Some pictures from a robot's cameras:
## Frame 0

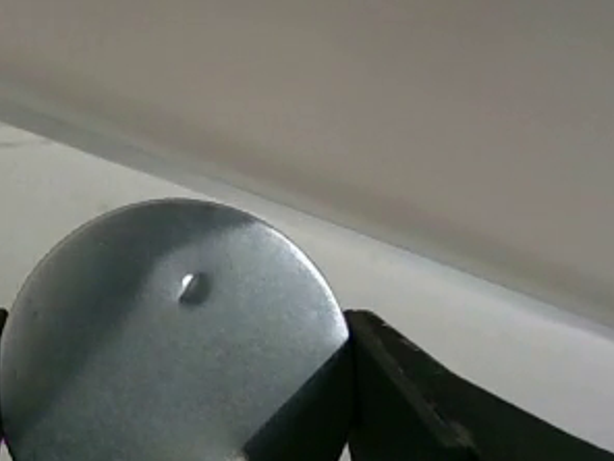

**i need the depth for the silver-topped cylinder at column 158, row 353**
about 12.3 cm

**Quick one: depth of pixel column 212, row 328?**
about 12.7 cm

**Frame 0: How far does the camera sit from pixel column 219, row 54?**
about 56.6 cm

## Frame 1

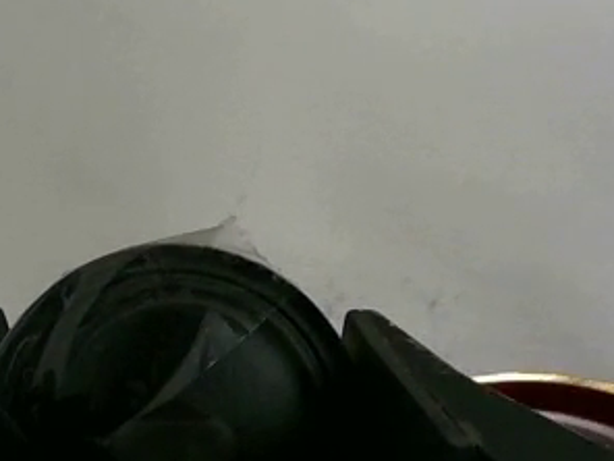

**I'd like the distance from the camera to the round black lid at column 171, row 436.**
about 11.9 cm

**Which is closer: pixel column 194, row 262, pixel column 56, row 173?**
pixel column 194, row 262

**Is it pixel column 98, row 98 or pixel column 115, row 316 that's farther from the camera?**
pixel column 98, row 98

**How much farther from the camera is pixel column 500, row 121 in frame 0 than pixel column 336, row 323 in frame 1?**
25.2 cm

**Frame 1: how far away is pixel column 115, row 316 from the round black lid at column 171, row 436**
about 2.1 cm

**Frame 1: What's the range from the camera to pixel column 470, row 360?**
about 33.8 cm

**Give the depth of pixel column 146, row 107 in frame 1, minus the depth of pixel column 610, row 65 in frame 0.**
-20.1 cm

